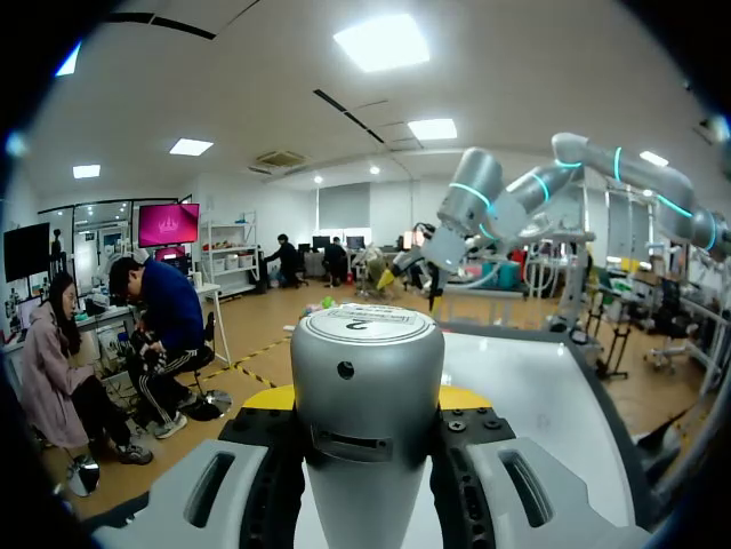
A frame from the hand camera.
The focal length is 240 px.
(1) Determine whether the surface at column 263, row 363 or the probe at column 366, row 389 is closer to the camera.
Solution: probe at column 366, row 389
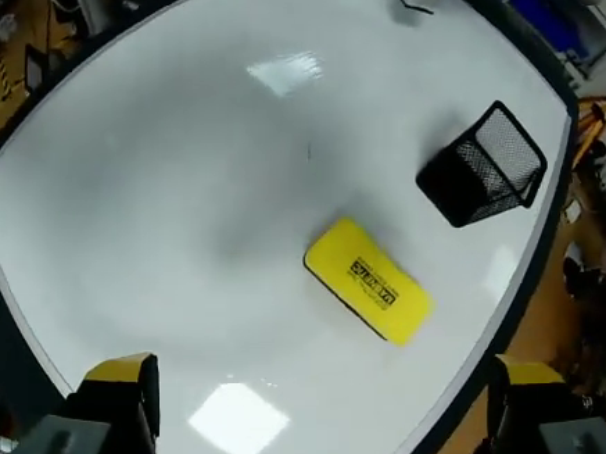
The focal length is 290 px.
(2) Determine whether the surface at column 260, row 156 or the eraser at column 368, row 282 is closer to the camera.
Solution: eraser at column 368, row 282
